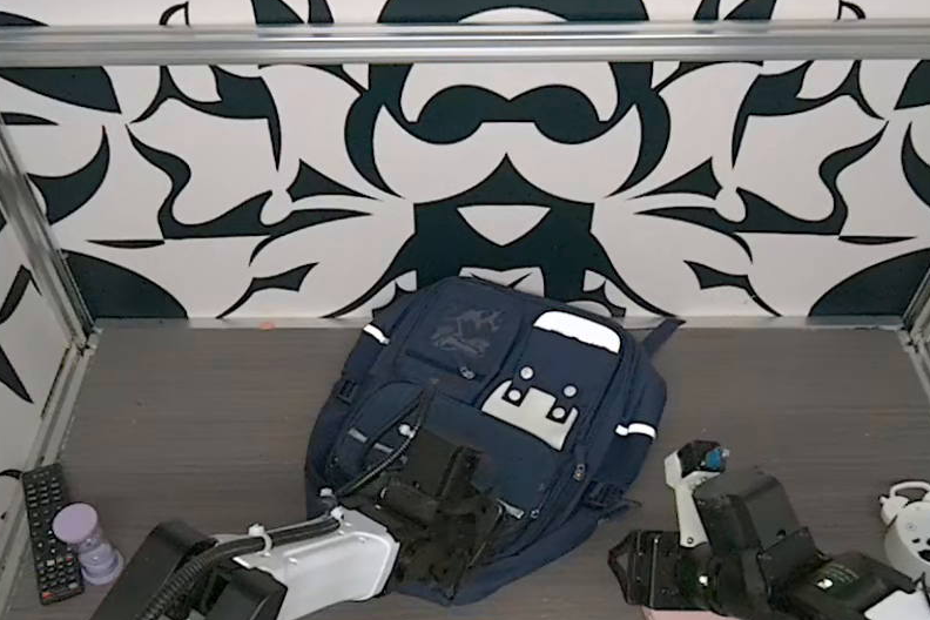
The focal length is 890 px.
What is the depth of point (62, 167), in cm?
109.0
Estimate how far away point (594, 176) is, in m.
1.114
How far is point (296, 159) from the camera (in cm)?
109.5
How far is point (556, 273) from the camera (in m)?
1.235
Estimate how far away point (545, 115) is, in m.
1.056
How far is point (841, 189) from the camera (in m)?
1.137
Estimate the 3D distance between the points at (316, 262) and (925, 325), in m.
0.865
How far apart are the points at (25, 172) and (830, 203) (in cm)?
101.5
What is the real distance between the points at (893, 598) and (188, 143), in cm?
89.6
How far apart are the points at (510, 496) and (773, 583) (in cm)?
39.5
